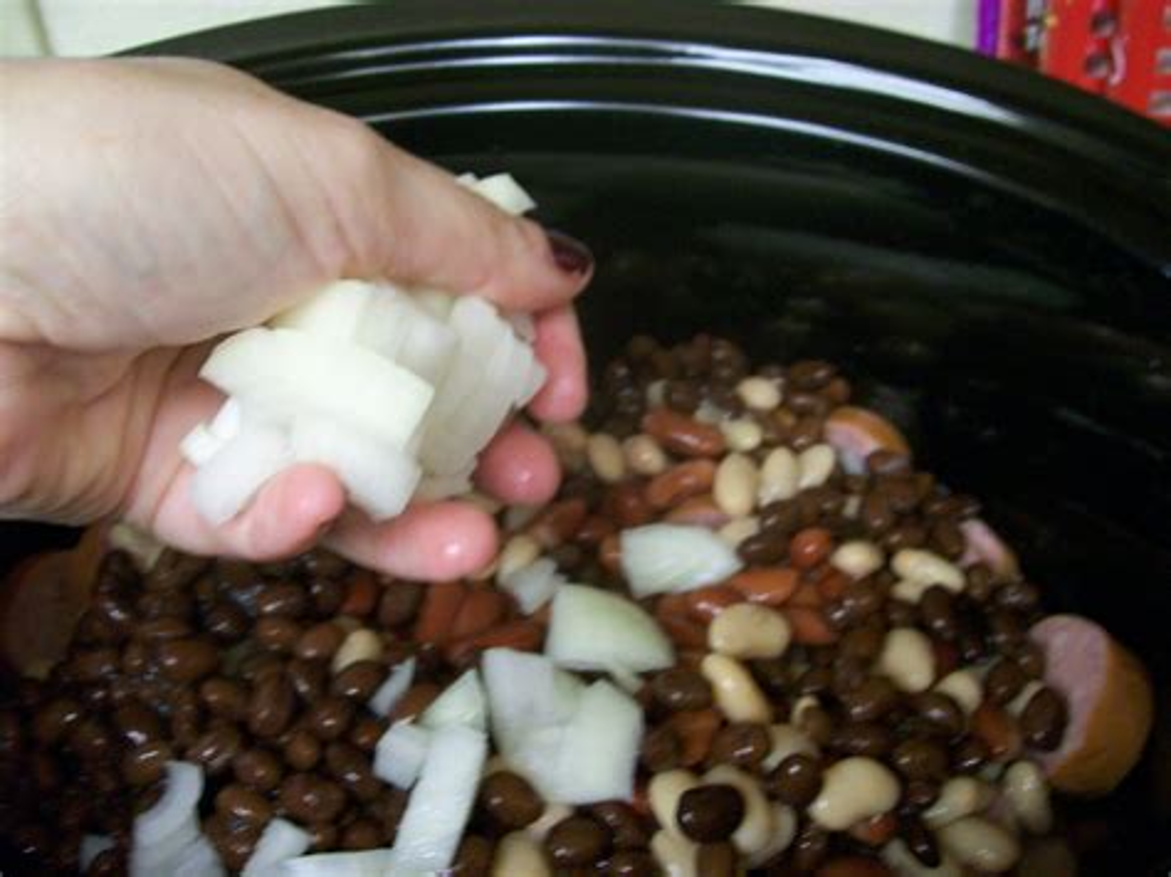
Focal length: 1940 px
The overall length of the white onion piece near (319, 381) works out to 4.6 centimeters.
